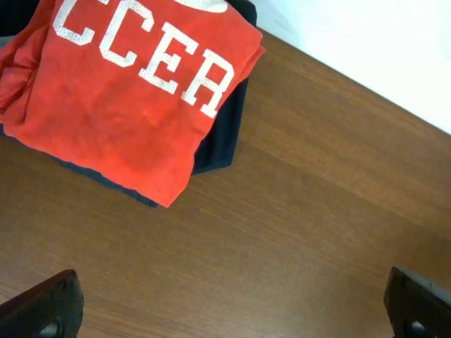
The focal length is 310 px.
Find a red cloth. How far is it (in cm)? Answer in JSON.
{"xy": [75, 104], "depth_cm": 25.5}
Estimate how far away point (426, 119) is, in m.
0.467
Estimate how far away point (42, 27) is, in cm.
25.3
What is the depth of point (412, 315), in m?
0.082
